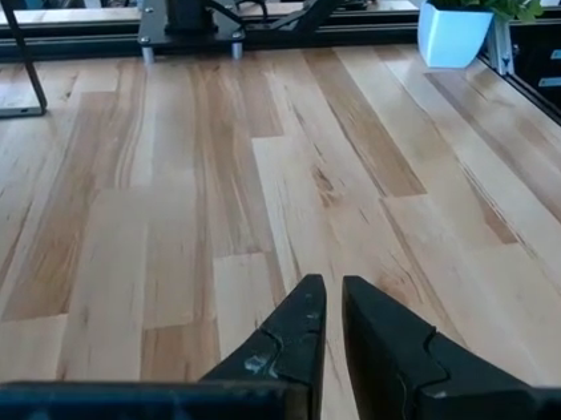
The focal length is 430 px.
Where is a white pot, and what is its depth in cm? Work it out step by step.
Location: (453, 29)
Opposite edges: (417, 32), (481, 43)
Size in pixels = sqrt((481 - 417)^2 + (43 - 32)^2) = 65 px
Actual size: about 7.6 cm
Depth = focal length * actual size / size in pixels = 430 * 7.6 / 65 = 50.3 cm
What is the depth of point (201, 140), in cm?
39.6
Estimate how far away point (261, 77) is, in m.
0.491
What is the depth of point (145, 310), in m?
0.261
